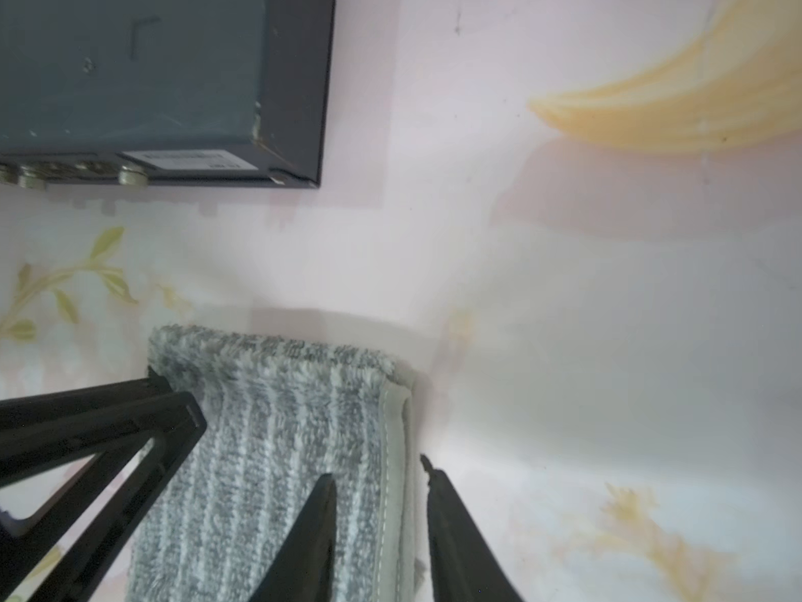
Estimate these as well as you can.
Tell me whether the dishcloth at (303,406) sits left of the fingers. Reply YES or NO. YES
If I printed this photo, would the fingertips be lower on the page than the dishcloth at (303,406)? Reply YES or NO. YES.
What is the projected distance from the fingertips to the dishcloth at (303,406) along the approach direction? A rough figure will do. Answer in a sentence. Ignoring sideways offset, the dishcloth at (303,406) is ahead of the fingertips along the gripper's pointing direction by 4 centimeters.
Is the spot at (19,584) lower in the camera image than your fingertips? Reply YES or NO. YES.
